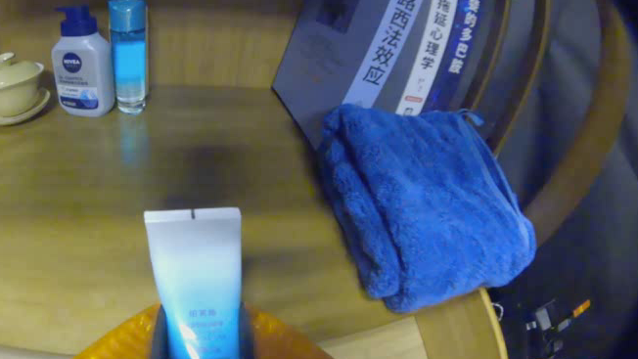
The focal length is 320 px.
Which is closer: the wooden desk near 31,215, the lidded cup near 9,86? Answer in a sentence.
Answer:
Pretty sure it's the wooden desk.
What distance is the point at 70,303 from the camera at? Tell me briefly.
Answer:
Maybe 12.8 centimetres.
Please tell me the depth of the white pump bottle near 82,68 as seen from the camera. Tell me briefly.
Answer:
Estimated at 23.0 centimetres.
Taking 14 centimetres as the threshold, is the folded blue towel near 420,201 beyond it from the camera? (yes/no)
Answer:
Yes.
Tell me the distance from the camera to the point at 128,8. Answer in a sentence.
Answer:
It's roughly 22.0 centimetres from the lens.
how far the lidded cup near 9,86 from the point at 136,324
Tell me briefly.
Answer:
29.6 centimetres
